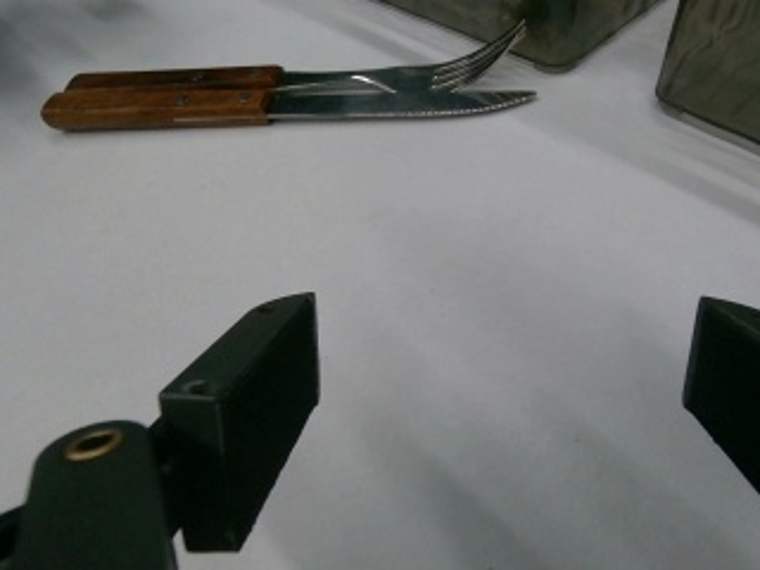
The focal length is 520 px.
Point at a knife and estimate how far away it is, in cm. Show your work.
Position in the image: (86, 110)
Edges: (43, 109), (497, 109)
Span in the image = 497 - 43 = 454 px
True span ≈ 18.7 cm
Depth = focal length × true span / span in the image = 520 × 18.7 / 454 = 21.4 cm
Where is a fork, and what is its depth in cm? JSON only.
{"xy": [445, 77], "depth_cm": 21.3}
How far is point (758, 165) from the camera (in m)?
0.174
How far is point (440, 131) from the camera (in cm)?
19.8
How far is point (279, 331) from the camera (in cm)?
7.8
